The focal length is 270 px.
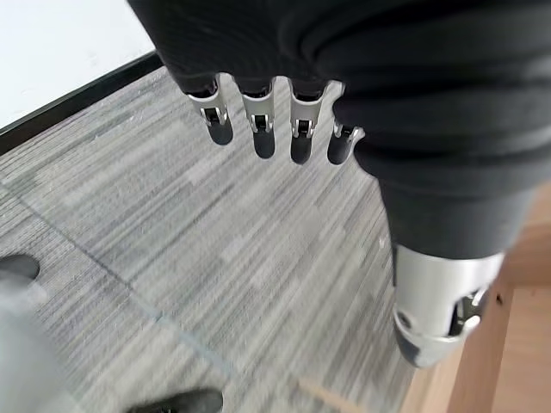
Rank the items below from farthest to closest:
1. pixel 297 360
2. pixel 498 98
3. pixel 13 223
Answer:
1. pixel 297 360
2. pixel 13 223
3. pixel 498 98

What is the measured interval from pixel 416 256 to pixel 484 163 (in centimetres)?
3.1

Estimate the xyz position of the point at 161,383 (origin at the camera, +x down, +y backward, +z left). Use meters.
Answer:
(0.320, -0.537, 0.236)

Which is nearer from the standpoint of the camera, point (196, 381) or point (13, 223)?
point (13, 223)

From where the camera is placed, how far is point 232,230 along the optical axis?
0.656 m

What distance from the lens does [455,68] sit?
0.160ft

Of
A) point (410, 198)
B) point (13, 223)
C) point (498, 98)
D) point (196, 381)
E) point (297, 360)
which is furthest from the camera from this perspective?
point (297, 360)

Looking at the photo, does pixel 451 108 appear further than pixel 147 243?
No

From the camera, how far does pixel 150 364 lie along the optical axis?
0.534 meters

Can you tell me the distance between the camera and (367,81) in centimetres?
6.0

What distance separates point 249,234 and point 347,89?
2.031 ft

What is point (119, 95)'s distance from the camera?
597 mm

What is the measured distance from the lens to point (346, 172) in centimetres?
86.2

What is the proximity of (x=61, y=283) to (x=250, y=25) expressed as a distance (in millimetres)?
600

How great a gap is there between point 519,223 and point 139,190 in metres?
0.631

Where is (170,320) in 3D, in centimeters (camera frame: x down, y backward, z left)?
(20.6, -56.3, 22.8)

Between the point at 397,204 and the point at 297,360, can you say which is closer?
the point at 397,204

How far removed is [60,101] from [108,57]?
12.7cm

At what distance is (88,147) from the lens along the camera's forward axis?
1.811 feet

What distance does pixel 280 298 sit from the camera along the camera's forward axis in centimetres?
68.5

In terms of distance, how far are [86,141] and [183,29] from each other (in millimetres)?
619

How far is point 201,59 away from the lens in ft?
0.255

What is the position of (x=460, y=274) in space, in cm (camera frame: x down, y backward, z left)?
(1.4, -7.2, -4.8)
